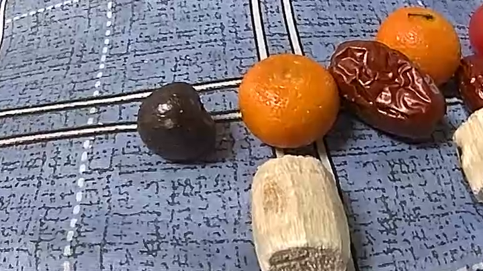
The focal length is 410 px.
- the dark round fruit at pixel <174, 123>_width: 22 millimetres.
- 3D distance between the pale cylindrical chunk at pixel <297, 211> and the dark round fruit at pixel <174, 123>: 51 millimetres.
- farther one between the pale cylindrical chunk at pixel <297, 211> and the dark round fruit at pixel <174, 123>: The dark round fruit.
